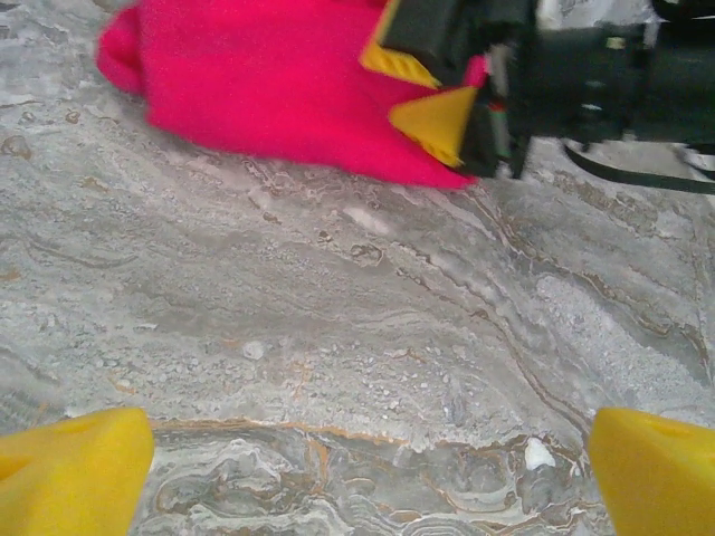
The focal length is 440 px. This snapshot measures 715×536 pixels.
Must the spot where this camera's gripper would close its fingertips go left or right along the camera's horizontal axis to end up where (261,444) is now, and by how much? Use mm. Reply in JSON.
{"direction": "left", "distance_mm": 50}

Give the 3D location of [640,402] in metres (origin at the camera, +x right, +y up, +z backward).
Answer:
(0.196, -0.095, -0.306)

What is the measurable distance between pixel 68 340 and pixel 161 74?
15.6 cm

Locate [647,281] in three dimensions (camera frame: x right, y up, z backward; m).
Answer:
(0.240, -0.011, -0.366)

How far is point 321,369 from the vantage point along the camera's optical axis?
0.781ft

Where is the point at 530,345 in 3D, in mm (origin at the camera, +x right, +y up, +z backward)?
(112, -52, -294)

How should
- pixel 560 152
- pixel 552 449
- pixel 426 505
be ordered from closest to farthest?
pixel 426 505 < pixel 552 449 < pixel 560 152

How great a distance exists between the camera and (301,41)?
29.1 centimetres

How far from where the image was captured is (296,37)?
0.955 ft

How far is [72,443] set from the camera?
0.074m

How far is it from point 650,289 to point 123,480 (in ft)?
1.313

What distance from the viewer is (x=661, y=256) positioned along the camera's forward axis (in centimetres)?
38.8

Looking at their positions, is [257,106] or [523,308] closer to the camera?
[257,106]

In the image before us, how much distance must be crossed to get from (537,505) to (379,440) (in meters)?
0.101

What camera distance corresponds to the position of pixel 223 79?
0.265 metres

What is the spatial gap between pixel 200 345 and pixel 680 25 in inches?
10.85

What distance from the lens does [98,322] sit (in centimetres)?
21.0

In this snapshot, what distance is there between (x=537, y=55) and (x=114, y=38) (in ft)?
0.800

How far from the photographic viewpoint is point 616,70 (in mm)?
208

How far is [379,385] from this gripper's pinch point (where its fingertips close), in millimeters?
156

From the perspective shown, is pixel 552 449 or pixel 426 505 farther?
pixel 552 449

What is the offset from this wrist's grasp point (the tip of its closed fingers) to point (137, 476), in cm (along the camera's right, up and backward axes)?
(-4.8, -0.8, 0.3)

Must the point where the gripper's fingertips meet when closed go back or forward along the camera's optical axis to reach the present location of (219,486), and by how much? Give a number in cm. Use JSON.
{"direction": "forward", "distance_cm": 10.5}

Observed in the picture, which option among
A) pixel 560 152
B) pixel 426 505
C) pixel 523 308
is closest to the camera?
pixel 426 505

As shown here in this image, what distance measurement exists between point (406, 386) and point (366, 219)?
0.364 ft

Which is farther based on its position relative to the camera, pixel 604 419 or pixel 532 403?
pixel 532 403

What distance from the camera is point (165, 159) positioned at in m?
0.260
